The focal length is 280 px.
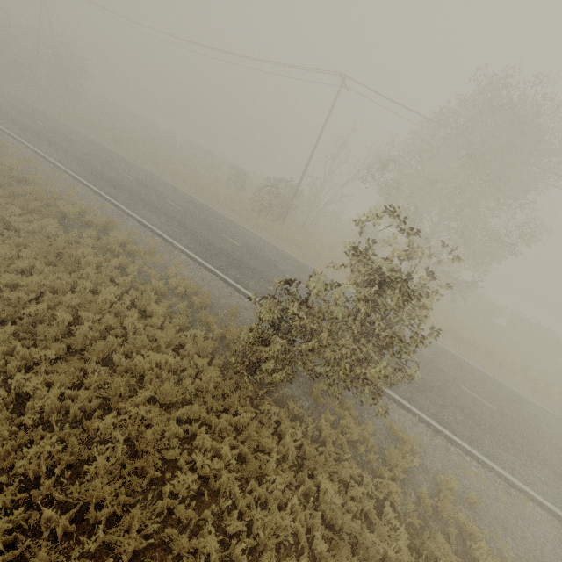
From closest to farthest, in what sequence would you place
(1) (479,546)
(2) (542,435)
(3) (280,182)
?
1. (1) (479,546)
2. (2) (542,435)
3. (3) (280,182)

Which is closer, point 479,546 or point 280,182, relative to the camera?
point 479,546

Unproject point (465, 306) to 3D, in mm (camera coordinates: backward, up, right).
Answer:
(-25406, -2342, 16713)

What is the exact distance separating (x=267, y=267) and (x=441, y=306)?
15854mm

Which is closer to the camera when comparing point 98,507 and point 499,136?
point 98,507

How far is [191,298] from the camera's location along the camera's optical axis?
11297mm

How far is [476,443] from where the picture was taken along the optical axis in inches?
396

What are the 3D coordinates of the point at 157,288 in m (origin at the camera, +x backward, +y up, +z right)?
(-10.69, -0.28, -4.69)

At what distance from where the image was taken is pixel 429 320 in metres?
18.8

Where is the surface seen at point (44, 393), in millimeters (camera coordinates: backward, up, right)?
(-6035, -2423, -5083)

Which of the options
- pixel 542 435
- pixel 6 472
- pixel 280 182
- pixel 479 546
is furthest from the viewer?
pixel 280 182

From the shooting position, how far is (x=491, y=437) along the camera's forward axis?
10594mm

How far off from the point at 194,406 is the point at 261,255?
1111 centimetres

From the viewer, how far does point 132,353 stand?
325 inches

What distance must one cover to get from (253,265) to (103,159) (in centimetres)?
1566

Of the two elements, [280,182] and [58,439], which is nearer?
[58,439]

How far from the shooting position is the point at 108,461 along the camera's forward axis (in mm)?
5832

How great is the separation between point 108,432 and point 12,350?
3.37 metres

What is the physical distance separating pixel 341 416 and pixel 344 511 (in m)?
2.50

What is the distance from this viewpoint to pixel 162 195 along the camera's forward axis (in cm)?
1939
